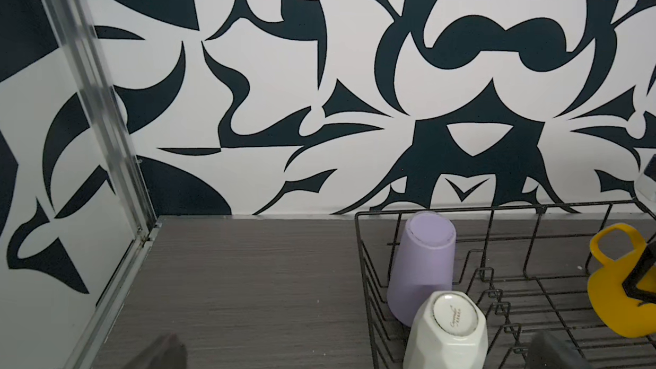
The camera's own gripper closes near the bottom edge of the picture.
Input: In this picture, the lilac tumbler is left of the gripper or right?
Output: Right.
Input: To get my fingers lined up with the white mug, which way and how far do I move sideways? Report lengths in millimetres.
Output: 92 mm to the right.
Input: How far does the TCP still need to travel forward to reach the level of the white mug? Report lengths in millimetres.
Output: 160 mm.
